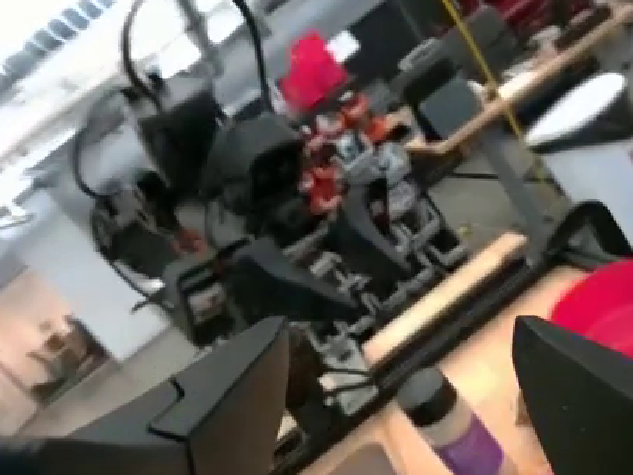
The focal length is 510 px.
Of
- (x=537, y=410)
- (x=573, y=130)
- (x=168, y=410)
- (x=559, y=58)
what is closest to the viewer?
(x=168, y=410)

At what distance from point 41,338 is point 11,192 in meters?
1.305

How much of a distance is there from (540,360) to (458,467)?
1.128ft

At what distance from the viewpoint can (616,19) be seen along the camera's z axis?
2.039 meters

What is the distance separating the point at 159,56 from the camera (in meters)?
4.360

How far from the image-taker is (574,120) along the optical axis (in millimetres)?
1876

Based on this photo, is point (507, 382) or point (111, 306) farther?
point (111, 306)

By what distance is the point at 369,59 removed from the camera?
15.271 feet

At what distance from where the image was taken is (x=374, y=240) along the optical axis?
33.8 cm

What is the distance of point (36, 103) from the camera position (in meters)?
4.086

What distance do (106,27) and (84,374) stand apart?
2979mm

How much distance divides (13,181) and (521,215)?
4.166 metres

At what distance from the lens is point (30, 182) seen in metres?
4.570

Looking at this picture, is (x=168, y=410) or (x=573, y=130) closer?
(x=168, y=410)

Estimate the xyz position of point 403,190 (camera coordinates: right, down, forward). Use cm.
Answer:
(38.9, -20.5, 221.1)

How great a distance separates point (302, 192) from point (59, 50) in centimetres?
410.3

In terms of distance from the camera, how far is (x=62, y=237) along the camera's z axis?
15.230ft

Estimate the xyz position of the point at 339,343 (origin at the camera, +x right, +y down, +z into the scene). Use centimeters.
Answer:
(3.7, 16.1, 76.1)

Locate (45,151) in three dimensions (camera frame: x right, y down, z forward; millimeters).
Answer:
(-2342, -741, 4537)

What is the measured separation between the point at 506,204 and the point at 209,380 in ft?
11.076

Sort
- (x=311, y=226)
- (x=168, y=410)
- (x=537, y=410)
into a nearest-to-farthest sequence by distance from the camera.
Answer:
(x=168, y=410) < (x=537, y=410) < (x=311, y=226)

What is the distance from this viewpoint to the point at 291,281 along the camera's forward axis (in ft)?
0.986

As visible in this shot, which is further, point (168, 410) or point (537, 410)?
point (537, 410)
